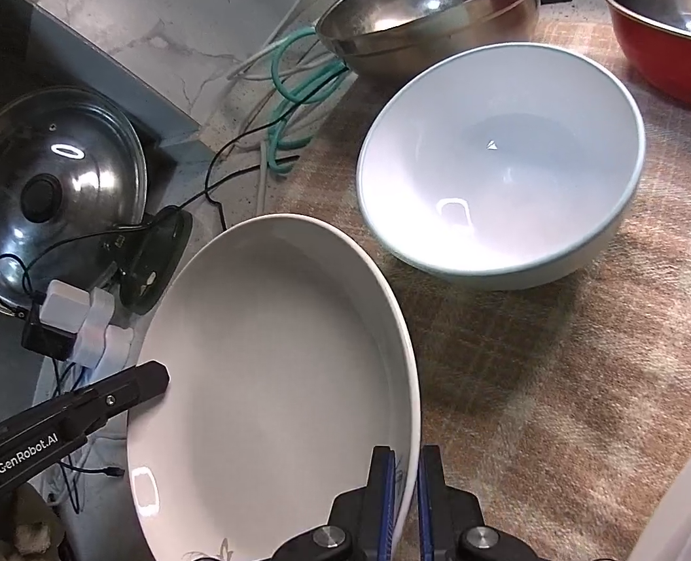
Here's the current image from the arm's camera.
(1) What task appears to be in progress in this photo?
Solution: Handling dishes with a gripper
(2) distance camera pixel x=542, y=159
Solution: Around 6.0 inches.
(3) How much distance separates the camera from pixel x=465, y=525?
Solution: Around 2.9 inches.
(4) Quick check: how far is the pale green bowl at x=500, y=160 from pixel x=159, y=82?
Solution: Around 15.6 inches.
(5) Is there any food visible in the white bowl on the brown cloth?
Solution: No, the white bowl is empty.
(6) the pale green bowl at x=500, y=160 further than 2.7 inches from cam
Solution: Yes.
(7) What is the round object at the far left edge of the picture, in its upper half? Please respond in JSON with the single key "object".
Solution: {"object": "glass pot lid with a black knob"}
